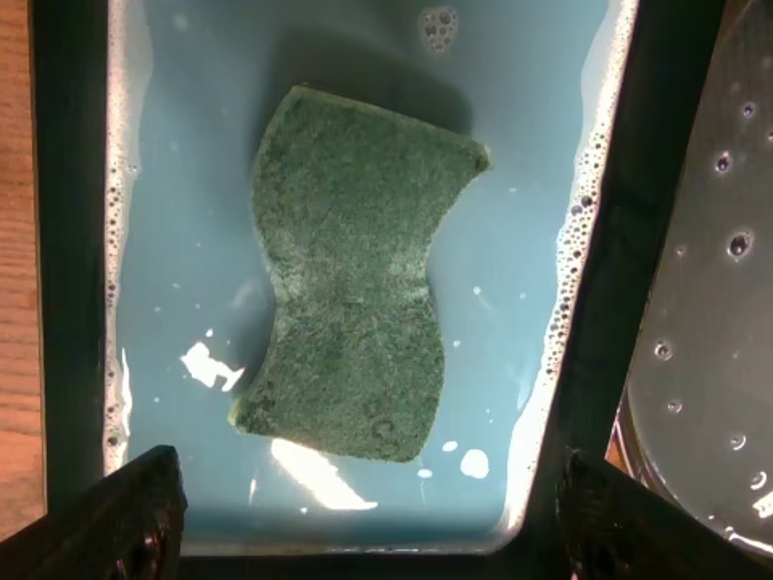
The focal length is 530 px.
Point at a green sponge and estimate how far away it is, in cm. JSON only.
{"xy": [363, 171], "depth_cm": 15.6}
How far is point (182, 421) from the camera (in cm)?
19.5
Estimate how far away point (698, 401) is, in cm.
23.4
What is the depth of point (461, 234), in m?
0.192
